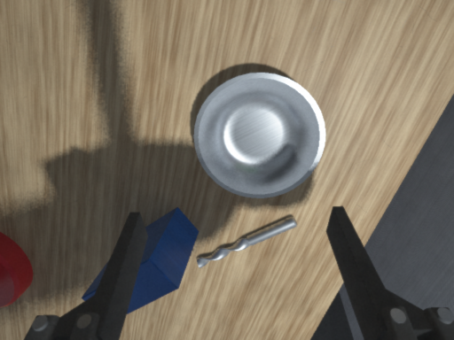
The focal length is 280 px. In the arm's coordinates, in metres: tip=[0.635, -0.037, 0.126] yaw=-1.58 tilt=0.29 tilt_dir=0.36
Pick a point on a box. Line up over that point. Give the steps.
Box: pixel (160, 259)
Spot straight below the gripper: (244, 167)
Offset right in the image ≈ -0.052 m
Offset up in the image ≈ -0.043 m
Image right, in the arm's axes = (cos(yaw), sin(yaw)) = (cos(-1.58), sin(-1.58)) = (-0.009, -1.000)
Image up, in the arm's axes = (-sin(yaw), cos(yaw)) = (1.000, -0.009)
Move = offset right × image right + offset up × image up = -0.052 × (-0.009, -1.000) + (-0.043) × (1.000, -0.009) = (-0.043, 0.052) m
New position = tip + move = (0.635, -0.037) + (-0.043, 0.052) = (0.592, 0.015) m
Distance to move = √((-0.043)² + 0.052²) = 0.067 m
Already lined up (within 0.02 m)? 0.067 ≥ 0.02, so no
